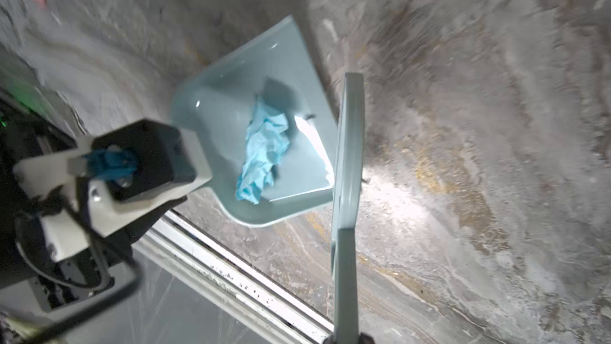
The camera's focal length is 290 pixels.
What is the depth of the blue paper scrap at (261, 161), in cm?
23.3
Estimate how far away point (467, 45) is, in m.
0.187
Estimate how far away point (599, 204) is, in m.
0.203
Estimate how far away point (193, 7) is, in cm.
22.5
